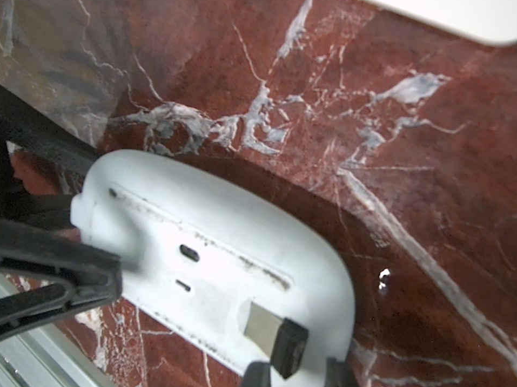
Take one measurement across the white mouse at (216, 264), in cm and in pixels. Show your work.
Actual size: about 10.6 cm
Edge pixels: (85, 180), (348, 348)
Size in pixels = sqrt((348 - 85)^2 + (348 - 180)^2) = 312 px
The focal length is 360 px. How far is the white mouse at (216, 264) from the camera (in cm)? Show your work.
Distance from the camera = focal length * actual size / size in pixels = 360 * 10.6 / 312 = 12.2 cm
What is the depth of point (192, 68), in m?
0.14
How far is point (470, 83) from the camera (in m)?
0.10
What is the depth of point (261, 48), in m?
0.13
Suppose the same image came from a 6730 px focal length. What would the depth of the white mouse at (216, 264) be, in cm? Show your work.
Distance from the camera = focal length * actual size / size in pixels = 6730 * 10.6 / 312 = 228.6 cm
